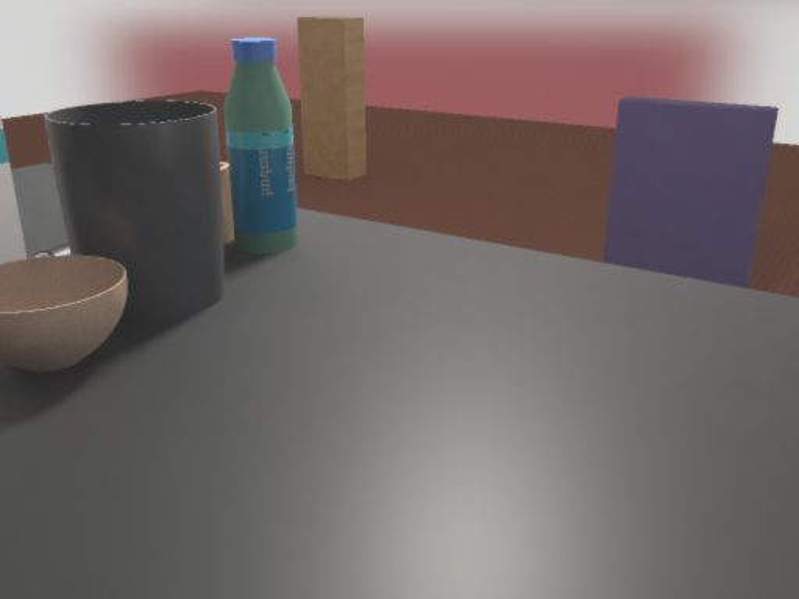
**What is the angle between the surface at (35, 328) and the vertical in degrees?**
9

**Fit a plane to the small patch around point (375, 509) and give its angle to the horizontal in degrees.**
0

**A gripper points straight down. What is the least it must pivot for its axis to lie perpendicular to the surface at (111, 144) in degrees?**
90

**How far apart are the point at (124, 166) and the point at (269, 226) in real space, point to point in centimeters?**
16

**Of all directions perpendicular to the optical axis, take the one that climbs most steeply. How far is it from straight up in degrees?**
22

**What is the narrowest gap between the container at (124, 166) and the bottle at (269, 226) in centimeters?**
5

